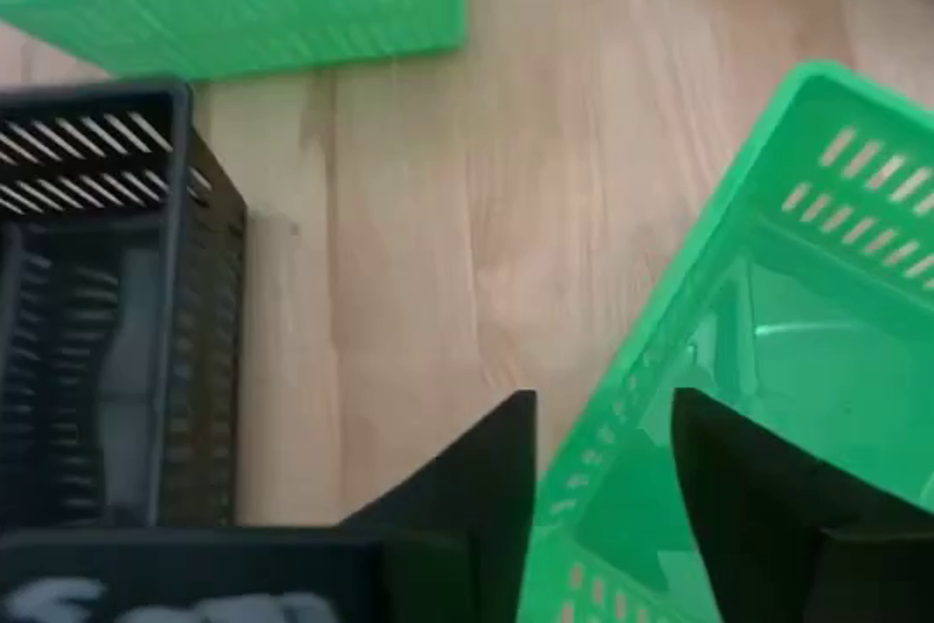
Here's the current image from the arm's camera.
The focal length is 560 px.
Question: Which way, and how far, should the hand shift sideways to be centered on the black basket seen at 118,201 in m? Leave out the unit. Use signs: + is right.
Answer: -0.152

Question: Along the line the hand is pointing, how far ahead of the fingertips does the black basket seen at 118,201 lie in m? Leave out the unit.
Answer: 0.087

Question: As viewed from the wrist camera, by how much is the black basket seen at 118,201 above or below the gripper's line in m? Leave out the unit. Count down as positive.
Answer: -0.027

